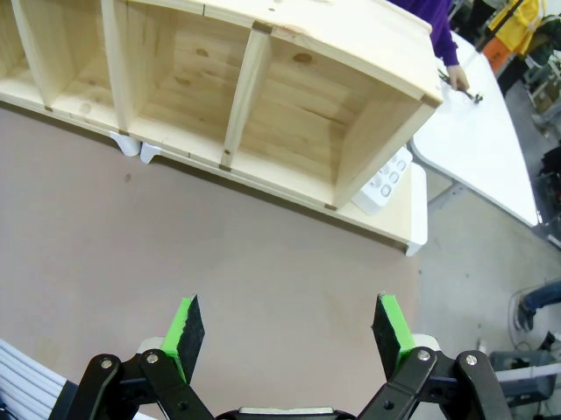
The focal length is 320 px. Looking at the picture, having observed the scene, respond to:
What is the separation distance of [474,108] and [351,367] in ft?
3.553

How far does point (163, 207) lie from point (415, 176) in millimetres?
515

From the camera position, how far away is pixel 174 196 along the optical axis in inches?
20.88

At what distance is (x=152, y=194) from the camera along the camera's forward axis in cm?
52.0

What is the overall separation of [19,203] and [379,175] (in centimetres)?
66.8

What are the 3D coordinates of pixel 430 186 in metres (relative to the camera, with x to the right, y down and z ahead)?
(0.876, -0.181, 1.714)

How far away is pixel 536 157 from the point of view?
2790 mm

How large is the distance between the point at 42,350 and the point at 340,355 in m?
0.487

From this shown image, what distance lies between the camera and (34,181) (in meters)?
0.460

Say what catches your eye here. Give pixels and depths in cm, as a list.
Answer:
- white table (473, 140): 92.4 cm

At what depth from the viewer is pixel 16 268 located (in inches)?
15.51

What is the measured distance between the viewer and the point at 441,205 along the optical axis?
3.476 ft

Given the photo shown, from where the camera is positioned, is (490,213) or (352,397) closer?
(352,397)

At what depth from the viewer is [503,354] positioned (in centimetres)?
152.9

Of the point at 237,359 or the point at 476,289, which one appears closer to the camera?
the point at 237,359

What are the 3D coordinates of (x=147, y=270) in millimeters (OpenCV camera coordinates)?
(-209, 83, 467)

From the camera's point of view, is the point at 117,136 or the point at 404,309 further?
the point at 404,309

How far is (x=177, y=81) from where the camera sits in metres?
0.549
